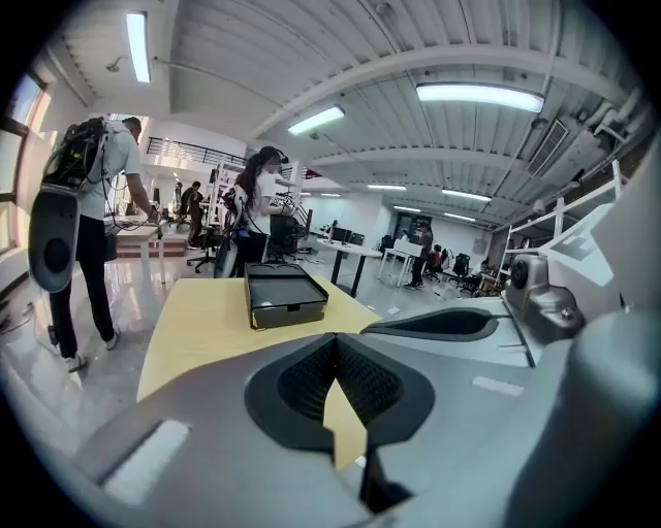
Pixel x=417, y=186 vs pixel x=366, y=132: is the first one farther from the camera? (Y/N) Y.
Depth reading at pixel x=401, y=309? 13.25 m.
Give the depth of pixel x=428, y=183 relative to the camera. 20.03 m.
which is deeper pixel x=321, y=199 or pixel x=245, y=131 Pixel x=321, y=199.
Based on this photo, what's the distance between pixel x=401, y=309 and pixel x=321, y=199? 23.06 m.
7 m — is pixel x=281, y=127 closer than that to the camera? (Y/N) N.
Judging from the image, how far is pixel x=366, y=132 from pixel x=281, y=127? 8.98 m.
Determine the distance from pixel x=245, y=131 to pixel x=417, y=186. 24.95 m.
